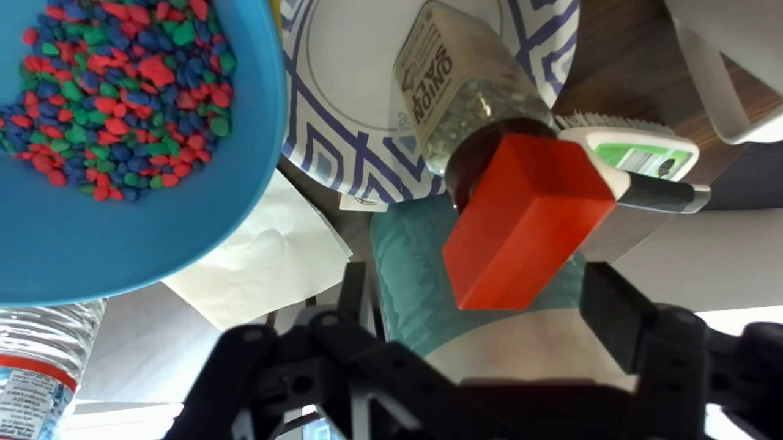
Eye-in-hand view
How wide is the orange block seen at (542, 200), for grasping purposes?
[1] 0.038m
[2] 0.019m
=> 1
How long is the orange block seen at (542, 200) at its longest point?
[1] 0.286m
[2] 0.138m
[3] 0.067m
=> 3
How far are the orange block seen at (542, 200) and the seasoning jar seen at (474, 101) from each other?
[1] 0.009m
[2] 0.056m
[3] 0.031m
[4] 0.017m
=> 2
